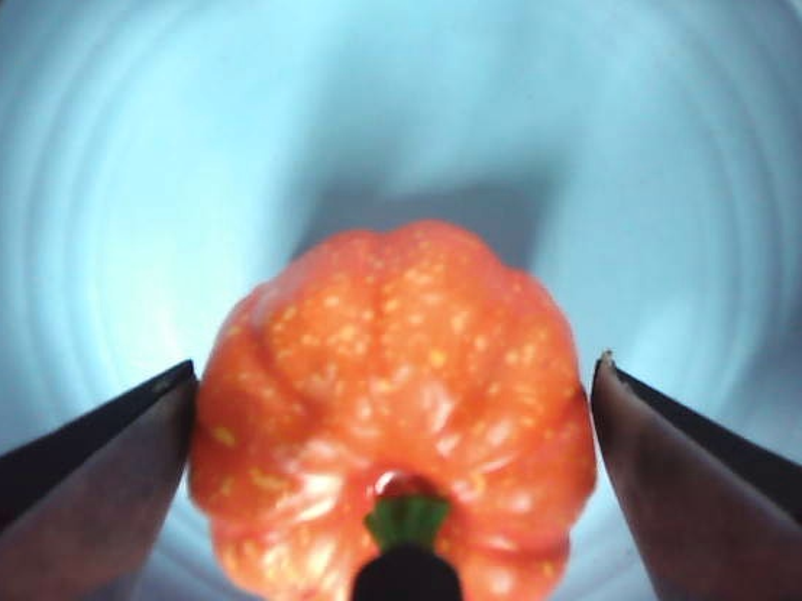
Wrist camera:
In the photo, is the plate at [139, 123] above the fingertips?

Yes.

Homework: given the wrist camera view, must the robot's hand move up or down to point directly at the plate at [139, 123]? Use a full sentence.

In this camera frame, the fingers aim at the plate once they move up.

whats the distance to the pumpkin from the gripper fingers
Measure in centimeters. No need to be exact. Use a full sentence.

The pumpkin sits 3 cm from the gripper's fingertips.

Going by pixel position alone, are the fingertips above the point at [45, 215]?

No.

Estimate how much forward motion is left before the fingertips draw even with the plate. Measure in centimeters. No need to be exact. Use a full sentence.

Along the gripper's pointing direction, the plate lies ahead of the fingertips by 4 cm.

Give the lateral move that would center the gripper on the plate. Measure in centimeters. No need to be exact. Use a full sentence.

The lateral offset of the plate from the gripper fingertips is 6 cm to the left.

